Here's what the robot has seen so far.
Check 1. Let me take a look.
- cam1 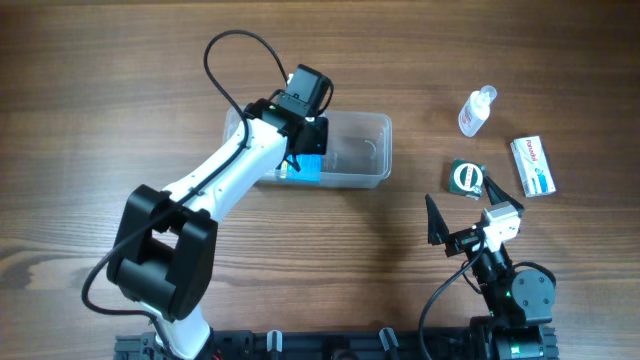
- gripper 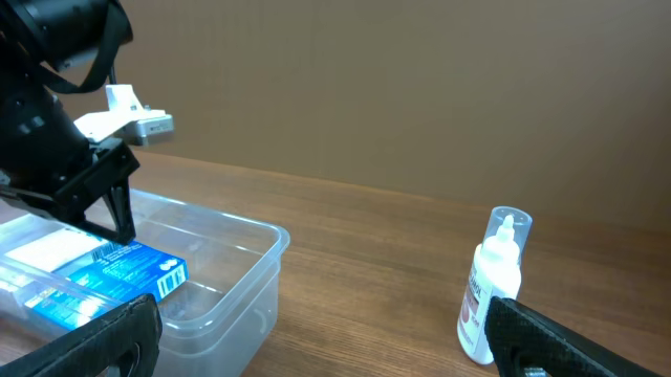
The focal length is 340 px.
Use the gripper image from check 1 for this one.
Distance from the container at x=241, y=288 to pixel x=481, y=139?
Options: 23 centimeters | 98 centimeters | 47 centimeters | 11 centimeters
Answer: 47 centimeters
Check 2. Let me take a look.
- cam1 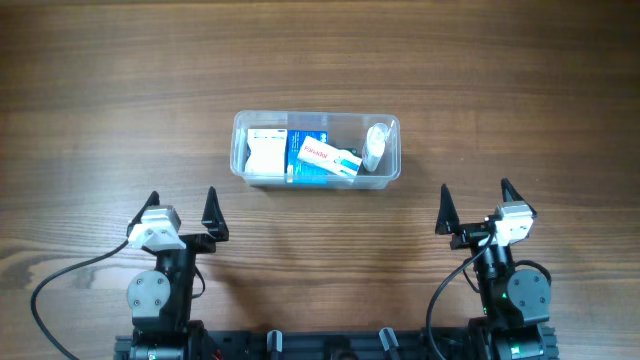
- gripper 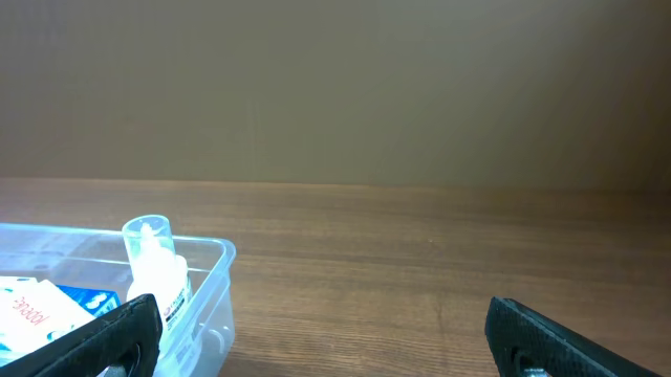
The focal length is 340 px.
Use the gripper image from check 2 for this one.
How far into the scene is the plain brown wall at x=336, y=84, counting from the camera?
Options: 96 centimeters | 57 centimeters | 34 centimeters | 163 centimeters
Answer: 57 centimeters
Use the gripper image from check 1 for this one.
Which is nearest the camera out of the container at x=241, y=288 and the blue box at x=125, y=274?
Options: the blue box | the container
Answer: the container
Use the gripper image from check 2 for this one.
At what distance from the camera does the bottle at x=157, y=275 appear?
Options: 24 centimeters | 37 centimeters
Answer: 24 centimeters
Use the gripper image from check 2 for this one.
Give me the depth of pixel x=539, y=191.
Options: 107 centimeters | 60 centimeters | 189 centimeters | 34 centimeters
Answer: 60 centimeters
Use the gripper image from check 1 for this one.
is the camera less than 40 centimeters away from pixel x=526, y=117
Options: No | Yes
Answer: No
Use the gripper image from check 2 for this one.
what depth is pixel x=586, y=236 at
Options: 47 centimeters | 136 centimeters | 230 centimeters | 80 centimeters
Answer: 47 centimeters
